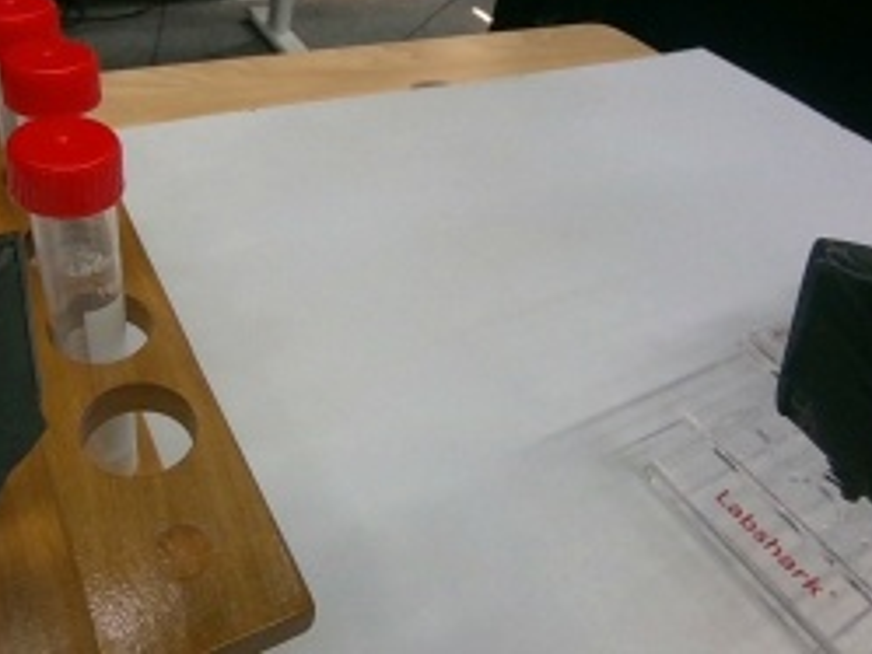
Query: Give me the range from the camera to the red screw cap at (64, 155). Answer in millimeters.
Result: 141 mm
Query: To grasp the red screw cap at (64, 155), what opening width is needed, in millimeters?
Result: 20 mm
